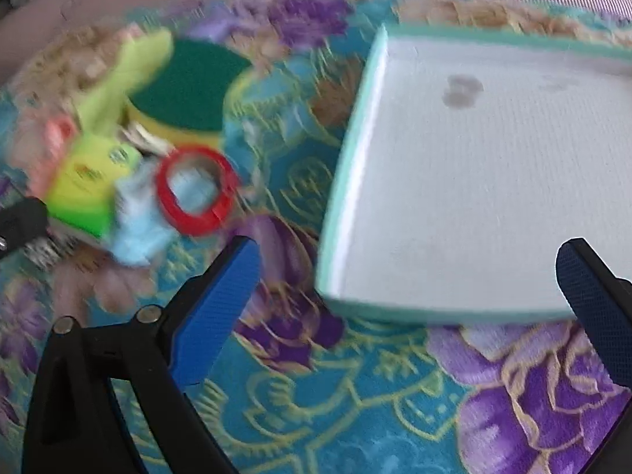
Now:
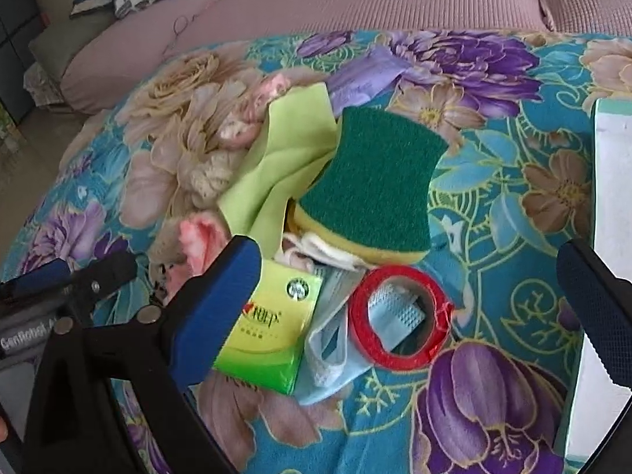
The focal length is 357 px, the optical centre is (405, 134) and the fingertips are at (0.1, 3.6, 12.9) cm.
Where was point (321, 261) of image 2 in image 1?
[144, 149]
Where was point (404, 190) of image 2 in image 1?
[209, 90]
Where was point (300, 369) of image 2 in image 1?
[113, 218]
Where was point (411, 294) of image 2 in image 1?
[210, 173]
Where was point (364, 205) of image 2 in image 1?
[175, 98]
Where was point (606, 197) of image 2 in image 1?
[386, 99]
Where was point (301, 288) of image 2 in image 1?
[121, 155]
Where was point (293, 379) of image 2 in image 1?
[109, 227]
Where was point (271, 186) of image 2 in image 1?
[115, 97]
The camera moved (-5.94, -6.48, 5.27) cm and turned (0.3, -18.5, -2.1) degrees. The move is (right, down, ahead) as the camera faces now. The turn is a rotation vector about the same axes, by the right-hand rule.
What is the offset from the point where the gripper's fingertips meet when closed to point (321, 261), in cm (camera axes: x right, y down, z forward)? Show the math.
Match in image 1: (144, 149)
Lens distortion: noticeable, but triangulation still works here
With the camera's turn undone = (144, 149) rotated by (-0.3, 18.5, 2.1) degrees = (291, 142)
Shift in y = 142 - 261 = -119 px
Pixels from centre = 142 - 134 = 8 px
Depth = (focal length * move down - pixels from centre * move ahead) / shift = (357 * (-6.48) - 8 * 5.27) / (-119) = (-2313.36 - 42.16) / (-119) = -2355.52 / (-119) = 19.8 cm
Right of the camera: about -5.0 cm
Down from the camera: about 7.5 cm
From the fingertips = (right, down, depth) - fingertips = (-5.0, 7.5, 19.8) - (0.1, 3.6, 12.9) = (-5.1, 3.9, 6.9) cm
Between the fingers? no
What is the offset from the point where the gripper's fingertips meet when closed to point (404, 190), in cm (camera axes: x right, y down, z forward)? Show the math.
Match in image 1: (209, 90)
Lens distortion: noticeable, but triangulation still works here
With the camera's turn undone = (209, 90) rotated by (-0.3, 18.5, 2.1) degrees = (342, 92)
Shift in y = 92 - 190 = -98 px
Pixels from centre = 92 - 134 = -42 px
Depth = (focal length * move down - pixels from centre * move ahead) / shift = (357 * (-6.48) - (-42) * 5.27) / (-98) = (-2313.36 - (-221.34)) / (-98) = -2092.02 / (-98) = 21.3 cm
Right of the camera = (x - centre x) * depth / focal length = (404 - 405) * 21.3 / 357 = -0.1 cm
Down from the camera = (y - centre y) * depth / focal length = (190 - 134) * 21.3 / 357 = 3.3 cm
From the fingertips = (right, down, depth) - fingertips = (-0.1, 3.3, 21.3) - (0.1, 3.6, 12.9) = (-0.2, -0.3, 8.4) cm
Between the fingers? no
